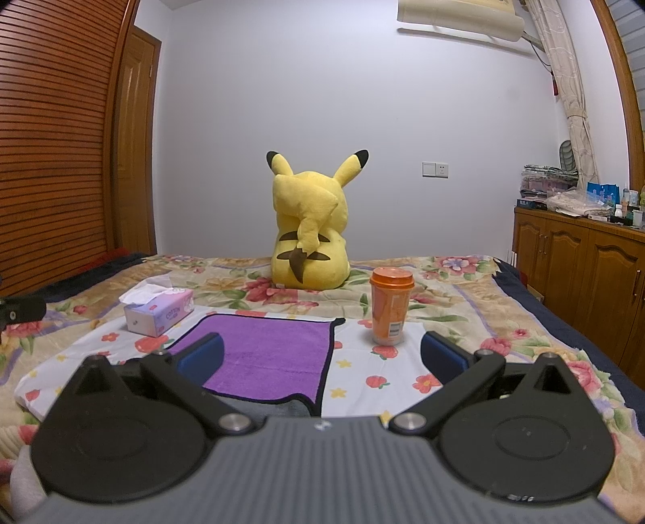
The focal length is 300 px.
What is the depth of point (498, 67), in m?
1.46
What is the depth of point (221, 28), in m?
1.57
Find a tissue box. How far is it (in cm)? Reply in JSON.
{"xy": [155, 317], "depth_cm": 51.4}
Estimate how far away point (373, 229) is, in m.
1.85
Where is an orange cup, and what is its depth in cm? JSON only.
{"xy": [393, 284], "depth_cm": 49.8}
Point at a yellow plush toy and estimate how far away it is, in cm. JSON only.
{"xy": [310, 204], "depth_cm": 81.2}
